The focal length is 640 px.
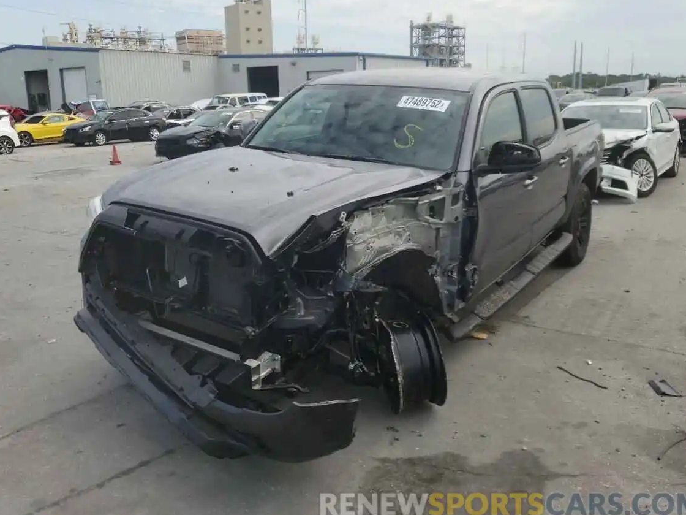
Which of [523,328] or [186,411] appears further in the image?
[523,328]

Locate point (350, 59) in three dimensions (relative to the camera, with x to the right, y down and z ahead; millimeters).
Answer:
(573, -14780, 47687)

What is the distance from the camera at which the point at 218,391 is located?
3019 mm

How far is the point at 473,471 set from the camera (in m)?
3.43

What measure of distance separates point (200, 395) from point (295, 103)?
9.32 feet

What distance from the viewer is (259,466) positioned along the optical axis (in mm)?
3446

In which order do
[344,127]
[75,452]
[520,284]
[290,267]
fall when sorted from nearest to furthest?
[290,267]
[75,452]
[344,127]
[520,284]

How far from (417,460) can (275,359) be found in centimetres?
109

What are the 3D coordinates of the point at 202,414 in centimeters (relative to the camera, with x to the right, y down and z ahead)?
(-66, 74, 303)

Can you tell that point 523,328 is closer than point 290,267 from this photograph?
No

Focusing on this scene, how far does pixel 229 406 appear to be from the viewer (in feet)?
9.59

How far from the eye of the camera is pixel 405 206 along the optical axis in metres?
3.66

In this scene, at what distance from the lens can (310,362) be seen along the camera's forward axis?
129 inches

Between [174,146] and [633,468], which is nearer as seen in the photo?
[633,468]

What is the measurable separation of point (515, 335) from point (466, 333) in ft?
3.54

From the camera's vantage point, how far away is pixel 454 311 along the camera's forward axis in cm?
422

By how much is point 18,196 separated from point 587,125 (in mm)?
10028

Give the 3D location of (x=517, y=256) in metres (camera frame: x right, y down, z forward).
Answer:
(1.41, -0.01, 5.23)

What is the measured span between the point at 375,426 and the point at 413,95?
2335 mm

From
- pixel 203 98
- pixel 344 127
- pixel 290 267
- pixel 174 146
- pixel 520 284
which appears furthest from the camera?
pixel 203 98

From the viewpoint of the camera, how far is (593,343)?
201 inches

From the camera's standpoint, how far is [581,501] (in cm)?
321

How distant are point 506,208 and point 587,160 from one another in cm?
263
